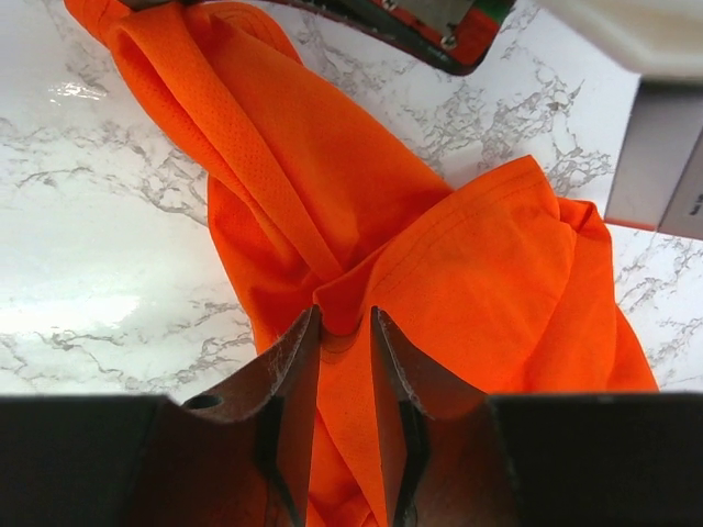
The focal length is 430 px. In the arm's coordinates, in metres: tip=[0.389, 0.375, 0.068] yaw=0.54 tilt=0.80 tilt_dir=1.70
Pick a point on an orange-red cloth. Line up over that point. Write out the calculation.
Orange-red cloth: pixel (491, 271)
Going straight down, the gripper lands at: (326, 312)
Gap right in the image ≈ 0.085 m
Gap up in the image ≈ 0.009 m
Image right, in the arm's axes = (cos(yaw), sin(yaw)) = (cos(0.54), sin(0.54)) = (0.858, 0.514)
Image up, in the arm's axes = (-sin(yaw), cos(yaw)) = (-0.514, 0.858)
Move = gap right · image right + gap up · image up = 0.085 · (0.858, 0.514) + 0.009 · (-0.514, 0.858) = (0.068, 0.051) m
Target = tip + move = (0.389, 0.375) + (0.068, 0.051) = (0.457, 0.426) m
Length of the move = √(0.068² + 0.051²) = 0.085 m
Lined up before the move (within 0.02 m)? 0.085 ≥ 0.02, so no
